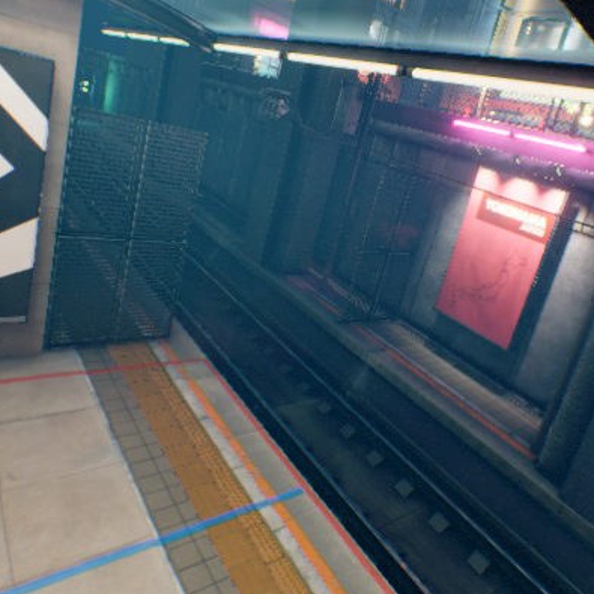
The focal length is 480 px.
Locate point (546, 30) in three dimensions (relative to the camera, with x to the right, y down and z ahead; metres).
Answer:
(14.69, -15.69, 25.26)

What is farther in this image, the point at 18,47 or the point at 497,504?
the point at 497,504

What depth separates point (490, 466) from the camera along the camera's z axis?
10.6 m

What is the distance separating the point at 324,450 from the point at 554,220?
7810 mm

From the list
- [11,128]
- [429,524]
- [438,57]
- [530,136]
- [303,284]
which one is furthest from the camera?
[303,284]

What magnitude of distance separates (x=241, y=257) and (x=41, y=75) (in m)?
12.3

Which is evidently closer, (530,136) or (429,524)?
(429,524)

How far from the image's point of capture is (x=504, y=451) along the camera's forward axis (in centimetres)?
1046

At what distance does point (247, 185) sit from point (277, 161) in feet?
24.8

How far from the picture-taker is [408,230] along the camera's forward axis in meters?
14.8

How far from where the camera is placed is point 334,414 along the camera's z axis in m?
12.8

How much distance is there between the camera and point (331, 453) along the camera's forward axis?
11.3 m

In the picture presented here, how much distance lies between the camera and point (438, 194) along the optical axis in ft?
48.5

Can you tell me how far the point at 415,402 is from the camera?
40.4ft

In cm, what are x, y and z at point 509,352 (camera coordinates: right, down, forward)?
(598, 153, 1299)

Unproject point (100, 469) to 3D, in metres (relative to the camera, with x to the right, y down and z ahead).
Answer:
(-2.86, 2.53, 7.96)

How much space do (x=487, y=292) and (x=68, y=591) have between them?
10715mm

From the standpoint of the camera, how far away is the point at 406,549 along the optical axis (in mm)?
9193

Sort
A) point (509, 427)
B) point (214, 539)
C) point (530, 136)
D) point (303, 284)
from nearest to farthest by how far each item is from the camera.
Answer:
point (214, 539) < point (509, 427) < point (530, 136) < point (303, 284)

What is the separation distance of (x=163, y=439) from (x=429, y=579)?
522 centimetres

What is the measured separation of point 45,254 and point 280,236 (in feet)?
31.1

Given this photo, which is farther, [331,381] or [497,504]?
[331,381]

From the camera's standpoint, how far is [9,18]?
776cm
